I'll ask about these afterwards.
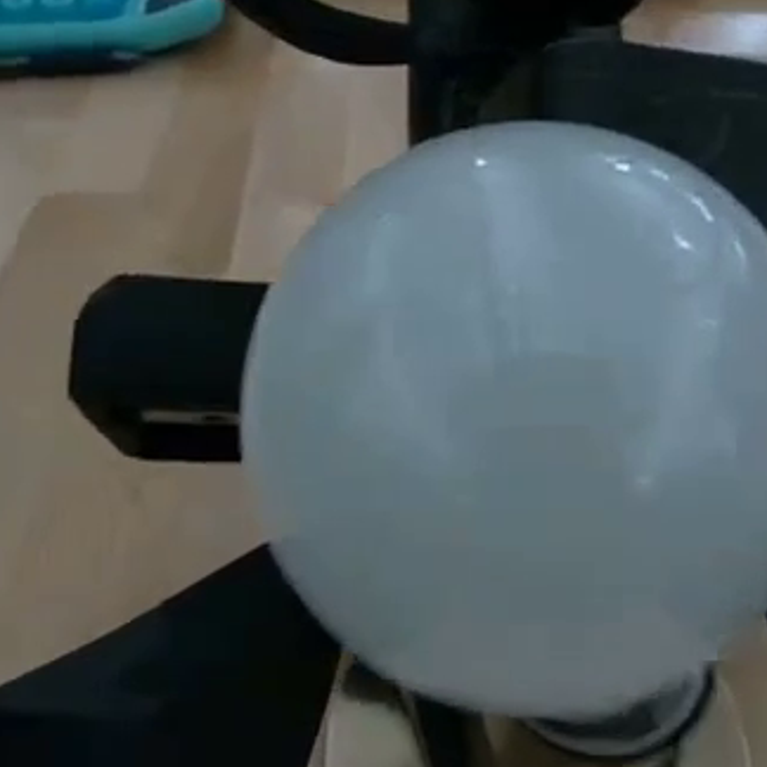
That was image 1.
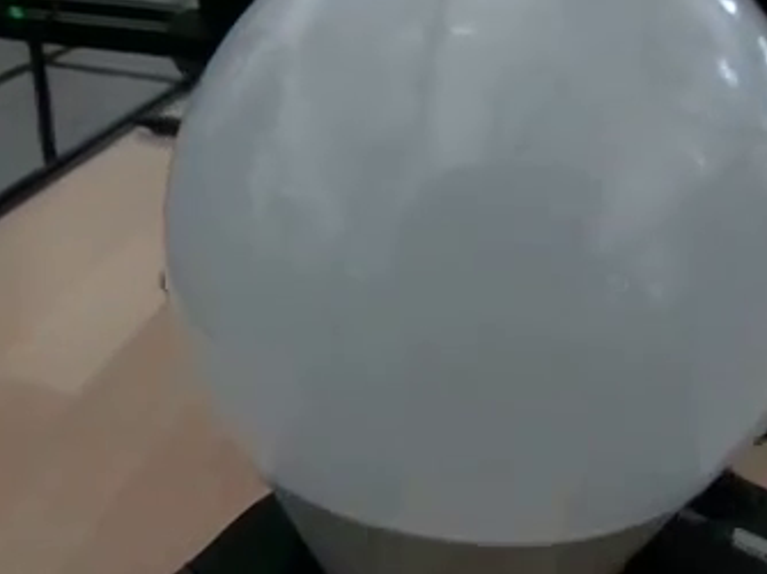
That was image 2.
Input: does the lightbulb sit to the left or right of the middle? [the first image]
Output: Right
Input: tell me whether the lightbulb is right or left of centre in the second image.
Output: Right
